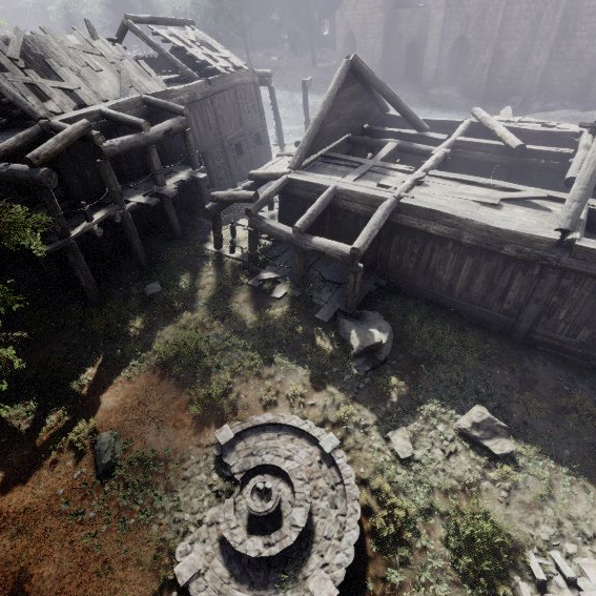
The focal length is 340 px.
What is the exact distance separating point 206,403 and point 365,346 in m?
4.98

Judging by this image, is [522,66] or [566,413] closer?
[566,413]

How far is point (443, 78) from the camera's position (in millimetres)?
33440

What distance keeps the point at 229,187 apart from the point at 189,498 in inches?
721

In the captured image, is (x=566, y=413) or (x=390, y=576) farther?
(x=566, y=413)

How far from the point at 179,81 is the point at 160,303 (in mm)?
14240

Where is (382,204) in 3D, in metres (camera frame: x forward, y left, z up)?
(10.90, -2.72, 3.05)

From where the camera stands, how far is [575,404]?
9417mm

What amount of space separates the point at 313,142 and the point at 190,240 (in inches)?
283

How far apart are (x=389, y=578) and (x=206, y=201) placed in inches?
631

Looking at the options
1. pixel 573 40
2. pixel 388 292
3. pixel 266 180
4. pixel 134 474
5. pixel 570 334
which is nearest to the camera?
pixel 134 474

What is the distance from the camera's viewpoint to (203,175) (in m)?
15.6

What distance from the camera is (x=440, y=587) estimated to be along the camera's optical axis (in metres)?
6.84

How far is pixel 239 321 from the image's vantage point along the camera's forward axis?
12.3 meters

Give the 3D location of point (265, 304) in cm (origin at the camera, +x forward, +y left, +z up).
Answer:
(1267, 125, -22)

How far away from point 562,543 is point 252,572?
6443 mm

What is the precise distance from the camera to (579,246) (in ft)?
28.4

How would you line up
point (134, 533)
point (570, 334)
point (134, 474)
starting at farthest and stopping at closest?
1. point (570, 334)
2. point (134, 474)
3. point (134, 533)

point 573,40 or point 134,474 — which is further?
point 573,40

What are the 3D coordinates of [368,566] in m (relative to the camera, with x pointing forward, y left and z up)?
(7.14, -1.44, -5.52)

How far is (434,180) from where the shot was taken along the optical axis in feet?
39.2

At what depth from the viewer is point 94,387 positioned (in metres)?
10.5

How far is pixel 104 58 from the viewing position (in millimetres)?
15834
